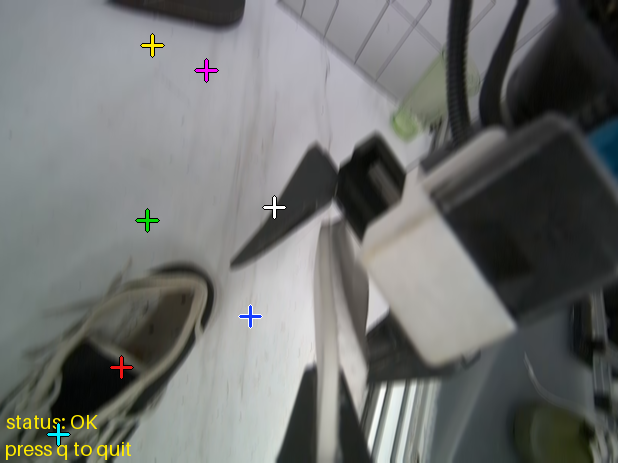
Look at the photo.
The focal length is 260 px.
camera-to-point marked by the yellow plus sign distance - 357 mm.
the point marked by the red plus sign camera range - 214 mm.
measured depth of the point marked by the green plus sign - 297 mm.
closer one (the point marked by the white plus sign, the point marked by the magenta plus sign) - The point marked by the white plus sign.
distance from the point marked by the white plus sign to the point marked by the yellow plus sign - 367 mm.
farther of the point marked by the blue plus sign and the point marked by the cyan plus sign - The point marked by the blue plus sign.
